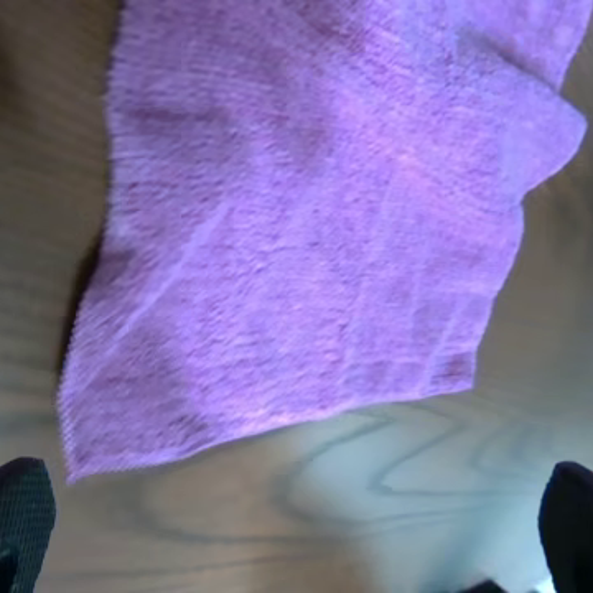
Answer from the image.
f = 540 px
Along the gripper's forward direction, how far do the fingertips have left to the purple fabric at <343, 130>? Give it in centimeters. 17 cm.
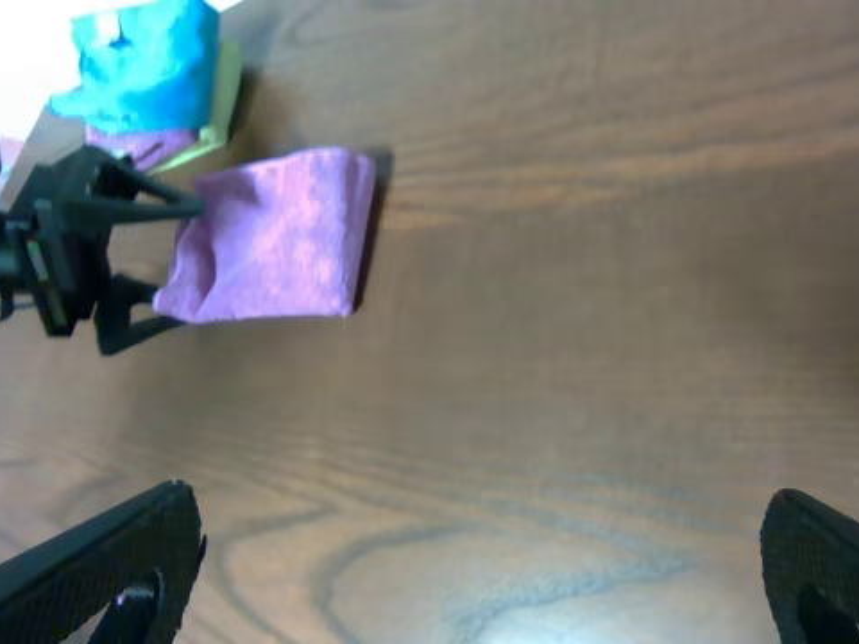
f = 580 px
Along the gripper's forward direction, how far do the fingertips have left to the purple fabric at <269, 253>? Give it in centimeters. 30 cm.
